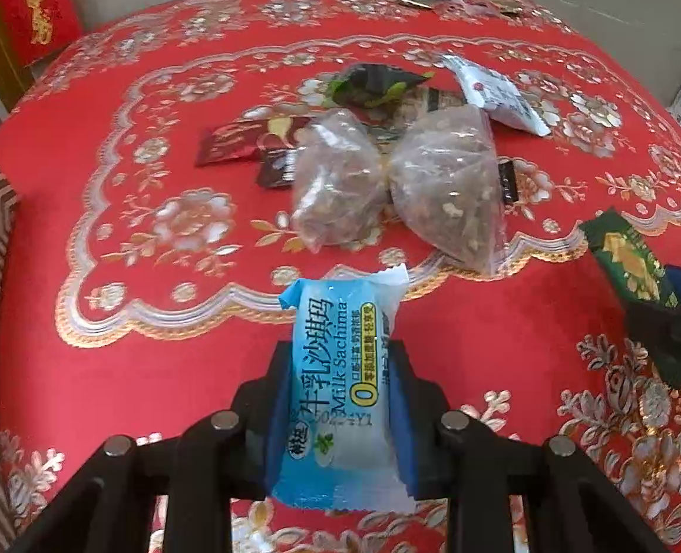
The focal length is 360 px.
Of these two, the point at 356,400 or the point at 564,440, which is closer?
the point at 564,440

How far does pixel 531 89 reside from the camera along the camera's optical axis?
26.2cm

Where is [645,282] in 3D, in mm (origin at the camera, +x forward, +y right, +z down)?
(122, 141, 5)

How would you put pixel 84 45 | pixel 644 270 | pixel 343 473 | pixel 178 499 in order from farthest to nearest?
1. pixel 84 45
2. pixel 644 270
3. pixel 343 473
4. pixel 178 499

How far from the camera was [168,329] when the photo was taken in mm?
153

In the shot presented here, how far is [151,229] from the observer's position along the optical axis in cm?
18.1

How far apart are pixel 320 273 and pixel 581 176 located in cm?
19.5

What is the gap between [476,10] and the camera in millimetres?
366

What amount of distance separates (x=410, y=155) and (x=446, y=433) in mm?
120

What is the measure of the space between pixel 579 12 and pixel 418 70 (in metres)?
0.65

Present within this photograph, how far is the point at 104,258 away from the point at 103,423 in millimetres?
92

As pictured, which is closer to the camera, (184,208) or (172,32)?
(184,208)

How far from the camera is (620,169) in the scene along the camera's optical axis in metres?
0.21

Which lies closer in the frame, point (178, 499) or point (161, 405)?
point (178, 499)

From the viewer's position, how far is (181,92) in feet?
0.84

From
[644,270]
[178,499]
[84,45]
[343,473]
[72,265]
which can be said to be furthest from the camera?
[84,45]

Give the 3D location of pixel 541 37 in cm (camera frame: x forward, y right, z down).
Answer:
(33.7, 26.2, -30.3)

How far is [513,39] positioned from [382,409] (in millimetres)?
433

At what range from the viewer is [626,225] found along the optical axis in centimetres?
14.0

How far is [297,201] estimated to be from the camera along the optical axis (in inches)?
6.39

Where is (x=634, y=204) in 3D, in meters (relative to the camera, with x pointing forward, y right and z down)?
(0.194, 0.214, -0.049)

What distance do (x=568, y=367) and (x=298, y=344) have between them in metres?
0.13

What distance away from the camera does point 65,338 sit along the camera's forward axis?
0.15m
